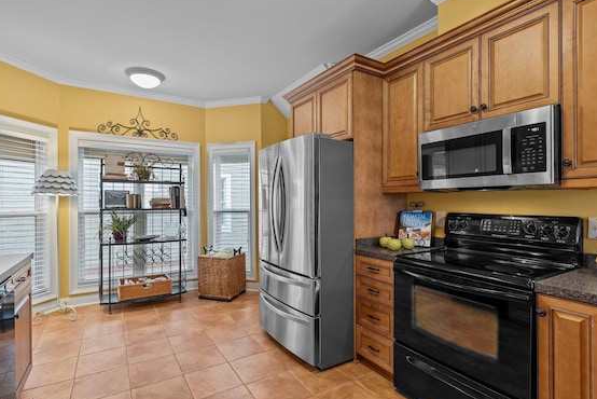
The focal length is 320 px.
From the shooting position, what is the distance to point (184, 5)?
2411mm

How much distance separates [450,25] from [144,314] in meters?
4.03

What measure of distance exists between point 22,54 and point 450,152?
404 cm

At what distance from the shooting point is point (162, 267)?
4.31m

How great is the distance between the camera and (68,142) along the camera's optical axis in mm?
3667

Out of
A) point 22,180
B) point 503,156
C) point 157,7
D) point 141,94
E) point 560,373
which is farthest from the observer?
point 141,94

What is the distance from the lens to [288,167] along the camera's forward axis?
2.63 m

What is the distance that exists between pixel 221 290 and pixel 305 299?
6.30 ft

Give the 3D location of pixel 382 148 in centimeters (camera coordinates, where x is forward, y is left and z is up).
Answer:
(272, -69, 43)

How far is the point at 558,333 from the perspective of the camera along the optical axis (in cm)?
145

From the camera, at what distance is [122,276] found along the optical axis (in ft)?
13.3

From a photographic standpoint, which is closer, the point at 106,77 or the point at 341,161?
the point at 341,161

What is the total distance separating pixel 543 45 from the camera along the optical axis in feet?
5.87

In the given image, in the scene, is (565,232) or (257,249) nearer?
(565,232)

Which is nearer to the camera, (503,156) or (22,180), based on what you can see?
(503,156)

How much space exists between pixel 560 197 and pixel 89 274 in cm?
466

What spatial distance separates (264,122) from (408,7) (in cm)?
245

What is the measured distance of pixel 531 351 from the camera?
4.96 ft

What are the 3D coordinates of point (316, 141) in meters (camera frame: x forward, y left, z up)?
(2.42, -0.13, 0.43)

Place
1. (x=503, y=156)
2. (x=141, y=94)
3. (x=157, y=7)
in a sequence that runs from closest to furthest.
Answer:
(x=503, y=156) < (x=157, y=7) < (x=141, y=94)

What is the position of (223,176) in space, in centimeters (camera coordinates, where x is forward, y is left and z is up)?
(459, 109, 34)

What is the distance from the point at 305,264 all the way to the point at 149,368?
4.77 feet

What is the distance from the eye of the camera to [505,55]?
1.95 m
